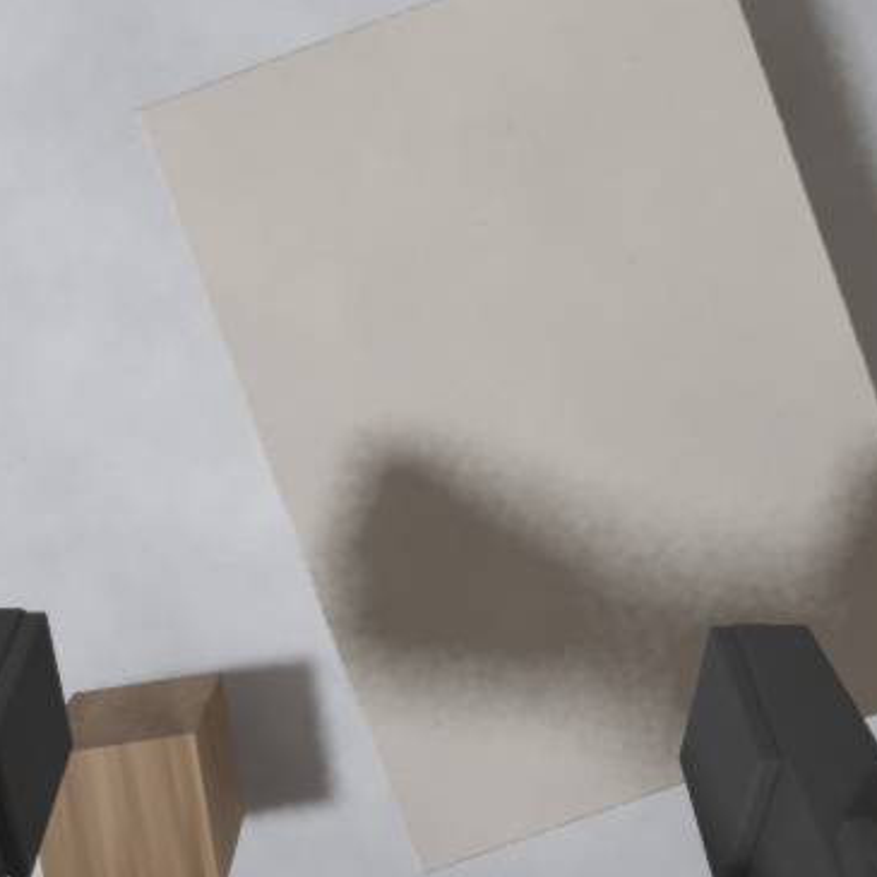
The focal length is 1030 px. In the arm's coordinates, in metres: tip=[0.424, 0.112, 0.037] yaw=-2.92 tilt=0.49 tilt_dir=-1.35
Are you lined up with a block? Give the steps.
Block: at (145, 801)
Going straight down, the gripper lands at: (377, 551)
Offset right in the image ≈ -0.049 m
Offset up in the image ≈ -0.065 m
Image right, in the arm's axes = (cos(yaw), sin(yaw)) = (cos(-2.92), sin(-2.92)) = (-0.976, -0.220)
Image up, in the arm's axes = (-sin(yaw), cos(yaw)) = (0.220, -0.976)
Move = offset right × image right + offset up × image up = -0.049 × (-0.976, -0.220) + (-0.065) × (0.220, -0.976) = (0.034, 0.074) m
Goal = tip + move = (0.424, 0.112) + (0.034, 0.074) = (0.458, 0.186) m
Length of the move = √(0.034² + 0.074²) = 0.081 m
Lined up (within 0.02 m)? 0.081 ≥ 0.02, so no
